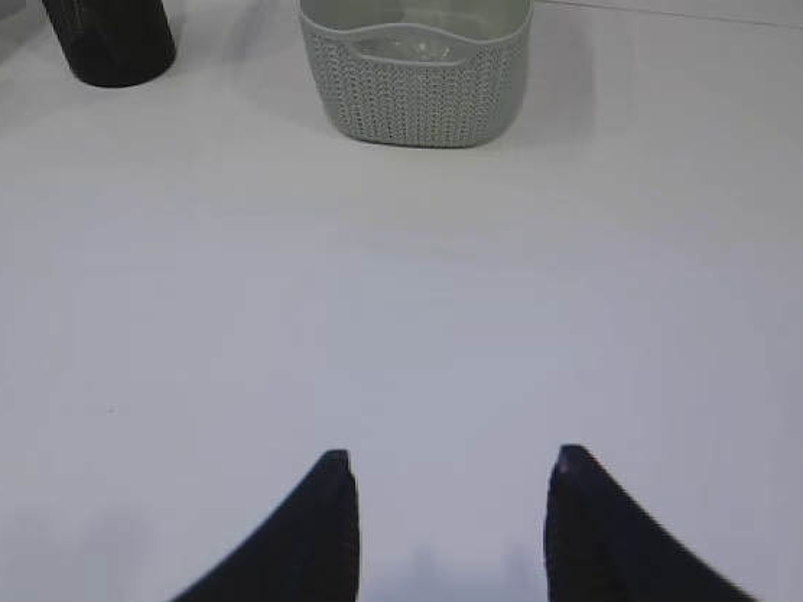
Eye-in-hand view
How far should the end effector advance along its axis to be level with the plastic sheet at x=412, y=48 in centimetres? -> 37.5 centimeters
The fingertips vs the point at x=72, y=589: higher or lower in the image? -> Higher
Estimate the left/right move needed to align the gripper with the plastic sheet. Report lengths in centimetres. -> Left 1.6 centimeters
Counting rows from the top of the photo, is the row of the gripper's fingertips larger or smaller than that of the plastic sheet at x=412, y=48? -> Larger
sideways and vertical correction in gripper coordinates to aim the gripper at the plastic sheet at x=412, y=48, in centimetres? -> Left 1.6 centimeters / up 4.4 centimeters
